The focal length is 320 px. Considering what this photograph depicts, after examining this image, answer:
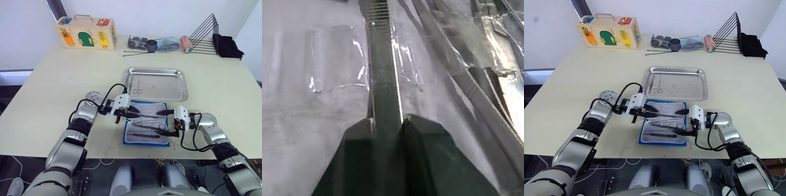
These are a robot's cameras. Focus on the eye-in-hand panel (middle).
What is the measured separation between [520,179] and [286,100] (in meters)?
0.082

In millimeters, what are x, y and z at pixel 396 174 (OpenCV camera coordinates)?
(1, 22, 90)

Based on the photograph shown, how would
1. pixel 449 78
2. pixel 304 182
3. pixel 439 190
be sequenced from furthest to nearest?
pixel 449 78 → pixel 304 182 → pixel 439 190

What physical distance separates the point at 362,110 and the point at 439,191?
0.169 ft

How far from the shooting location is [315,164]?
3.91 inches

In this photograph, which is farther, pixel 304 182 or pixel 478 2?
pixel 478 2

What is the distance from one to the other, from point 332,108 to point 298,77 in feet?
0.067

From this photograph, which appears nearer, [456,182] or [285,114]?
[456,182]

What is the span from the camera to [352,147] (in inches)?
3.01

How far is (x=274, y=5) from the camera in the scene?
0.141 meters

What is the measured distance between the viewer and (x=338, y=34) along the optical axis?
0.131 meters

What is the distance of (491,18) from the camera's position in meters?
0.138

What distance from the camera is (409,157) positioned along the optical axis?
0.084 metres

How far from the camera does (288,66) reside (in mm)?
121

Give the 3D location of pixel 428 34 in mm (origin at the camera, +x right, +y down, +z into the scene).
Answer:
(14, -26, 132)

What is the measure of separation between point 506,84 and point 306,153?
0.245ft

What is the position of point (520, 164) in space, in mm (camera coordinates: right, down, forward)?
(40, 21, 104)

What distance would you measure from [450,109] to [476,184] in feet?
0.152

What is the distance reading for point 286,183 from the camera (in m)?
0.096

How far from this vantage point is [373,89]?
0.111m

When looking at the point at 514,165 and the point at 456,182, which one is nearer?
the point at 456,182

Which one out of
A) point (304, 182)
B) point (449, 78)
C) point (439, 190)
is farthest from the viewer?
point (449, 78)
